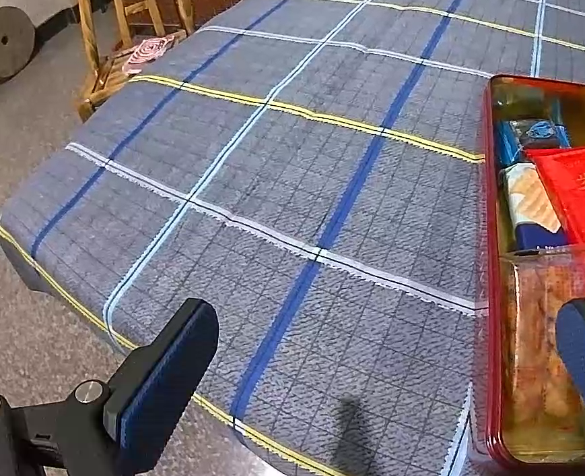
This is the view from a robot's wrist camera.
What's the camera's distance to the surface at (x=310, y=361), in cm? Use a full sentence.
The estimated depth of the surface at (x=310, y=361) from the camera is 20.4 cm.
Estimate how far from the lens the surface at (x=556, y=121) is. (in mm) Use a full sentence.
The surface at (x=556, y=121) appears at a camera distance of 247 mm.
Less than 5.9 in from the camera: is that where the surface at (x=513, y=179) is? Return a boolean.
false
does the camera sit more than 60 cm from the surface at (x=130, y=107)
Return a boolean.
false
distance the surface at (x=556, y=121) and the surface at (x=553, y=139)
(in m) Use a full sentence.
As the crow flies, the surface at (x=556, y=121) to the surface at (x=553, y=139) is 0.030 m.
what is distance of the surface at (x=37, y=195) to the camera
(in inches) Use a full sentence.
The surface at (x=37, y=195) appears at a camera distance of 12.7 in.
